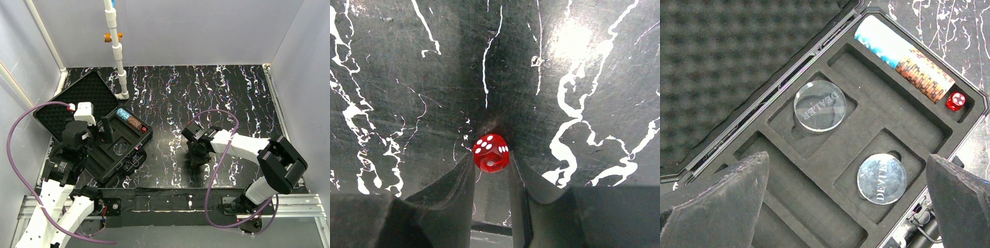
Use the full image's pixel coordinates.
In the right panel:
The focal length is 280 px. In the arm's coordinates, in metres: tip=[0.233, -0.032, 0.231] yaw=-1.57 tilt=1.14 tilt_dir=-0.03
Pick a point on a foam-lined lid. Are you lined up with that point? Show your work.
Foam-lined lid: pixel (700, 54)
Going straight down, the gripper lands at: (838, 180)
Error right in the image ~ -0.149 m
Error up in the image ~ 0.127 m
Image right, in the arm's axes = (cos(yaw), sin(yaw)) = (cos(-1.57), sin(-1.57)) = (0.001, -1.000)
Image up, in the arm's axes = (-sin(yaw), cos(yaw)) = (1.000, 0.001)
Move = error right * image right + error up * image up = -0.149 * (0.001, -1.000) + 0.127 * (1.000, 0.001) = (0.127, 0.149) m
Goal = tip + move = (0.233, -0.032) + (0.127, 0.149) = (0.360, 0.117) m
Length of the move = sqrt(0.127**2 + 0.149**2) = 0.196 m
Lined up (within 0.02 m)? 0.196 >= 0.02, so no
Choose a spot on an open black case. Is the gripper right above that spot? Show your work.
Open black case: pixel (904, 124)
Going straight down, the gripper lands at: (838, 180)
Error right in the image ~ 0.083 m
Error up in the image ~ 0.071 m
Image right, in the arm's axes = (cos(yaw), sin(yaw)) = (cos(-1.57), sin(-1.57)) = (0.001, -1.000)
Image up, in the arm's axes = (-sin(yaw), cos(yaw)) = (1.000, 0.001)
Move = error right * image right + error up * image up = 0.083 * (0.001, -1.000) + 0.071 * (1.000, 0.001) = (0.071, -0.083) m
Goal = tip + move = (0.233, -0.032) + (0.071, -0.083) = (0.304, -0.115) m
Length of the move = sqrt(0.071**2 + (-0.083)**2) = 0.109 m
Lined up (within 0.02 m)? 0.109 >= 0.02, so no
